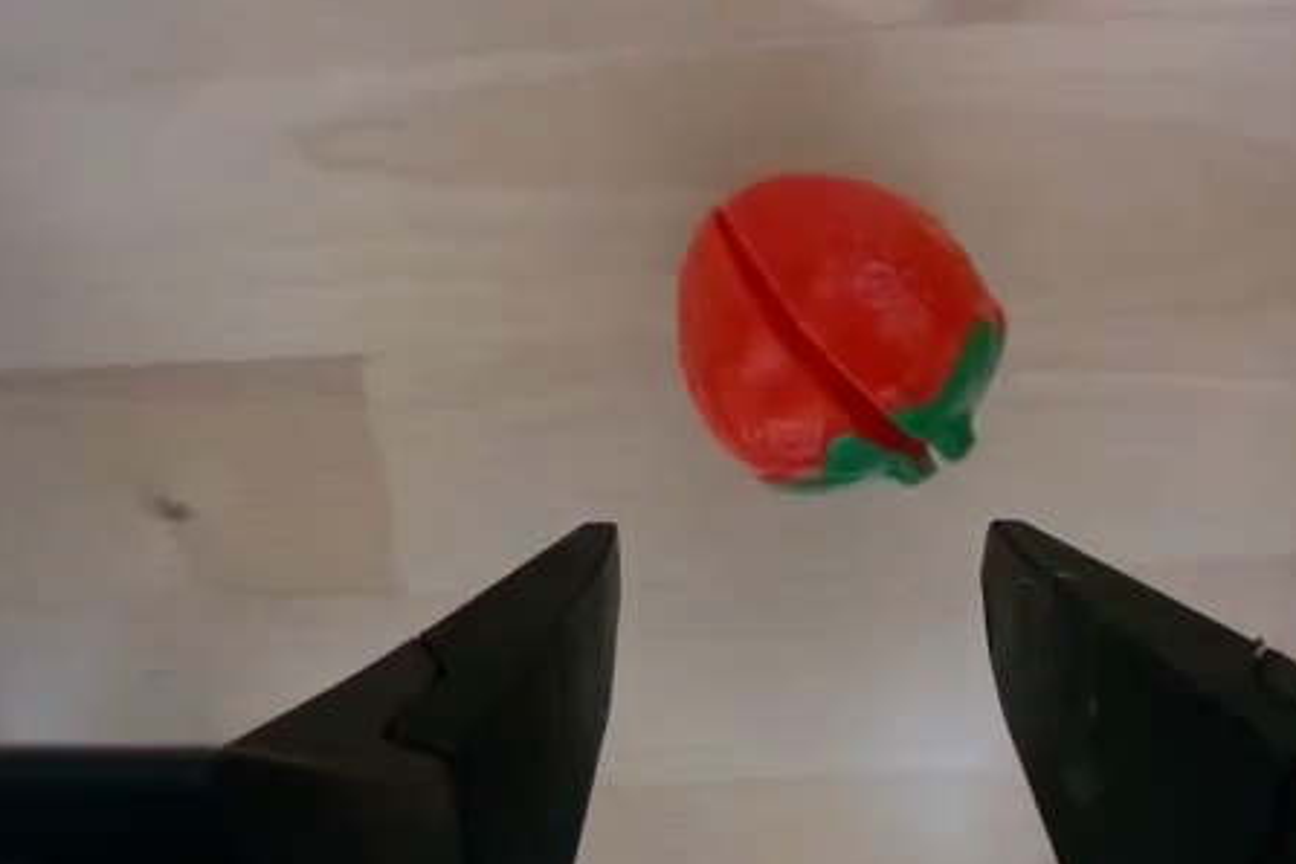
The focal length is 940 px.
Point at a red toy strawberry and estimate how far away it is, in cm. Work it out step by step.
Position in the image: (833, 334)
Opposite edges: (679, 331), (1004, 331)
Apparent size = 1004 - 679 = 325 px
Actual size ~ 4.2 cm
Distance from the camera = focal length * actual size / apparent size = 940 * 4.2 / 325 = 12.1 cm
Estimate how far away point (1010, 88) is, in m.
0.14
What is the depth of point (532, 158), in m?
0.15
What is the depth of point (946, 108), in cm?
14.3
